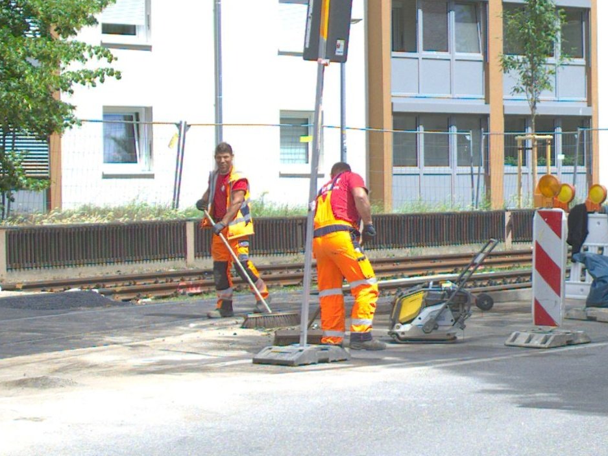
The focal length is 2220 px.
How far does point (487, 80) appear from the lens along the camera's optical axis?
50849 millimetres

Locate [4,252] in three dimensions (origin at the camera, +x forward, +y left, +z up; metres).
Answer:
(29.40, 3.92, -0.32)

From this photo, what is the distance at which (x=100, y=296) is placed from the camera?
1024 inches

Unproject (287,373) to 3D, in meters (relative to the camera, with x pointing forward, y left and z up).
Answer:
(16.40, 0.12, -1.07)

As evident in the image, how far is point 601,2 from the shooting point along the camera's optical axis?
5339 cm

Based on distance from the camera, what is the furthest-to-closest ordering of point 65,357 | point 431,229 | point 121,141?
point 121,141 → point 431,229 → point 65,357

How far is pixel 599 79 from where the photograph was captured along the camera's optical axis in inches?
2105

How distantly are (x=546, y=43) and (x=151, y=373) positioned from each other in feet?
100

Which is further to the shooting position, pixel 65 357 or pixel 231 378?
pixel 65 357

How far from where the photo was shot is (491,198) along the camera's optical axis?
136 ft

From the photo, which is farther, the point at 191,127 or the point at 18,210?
the point at 191,127

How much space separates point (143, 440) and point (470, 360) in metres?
5.41

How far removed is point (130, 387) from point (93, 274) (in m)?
15.4

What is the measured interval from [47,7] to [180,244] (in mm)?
4016

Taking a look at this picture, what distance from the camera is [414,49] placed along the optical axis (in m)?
49.1

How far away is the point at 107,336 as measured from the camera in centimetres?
1943

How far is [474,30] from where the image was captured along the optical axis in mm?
50536

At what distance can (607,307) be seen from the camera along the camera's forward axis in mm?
22159

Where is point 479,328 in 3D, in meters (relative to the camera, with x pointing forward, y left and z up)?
(19.39, -1.53, -0.87)

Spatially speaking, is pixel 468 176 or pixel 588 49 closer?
pixel 588 49

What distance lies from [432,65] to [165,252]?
1875cm

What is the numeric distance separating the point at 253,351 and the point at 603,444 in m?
6.10

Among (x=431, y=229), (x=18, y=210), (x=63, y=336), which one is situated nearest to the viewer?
(x=63, y=336)
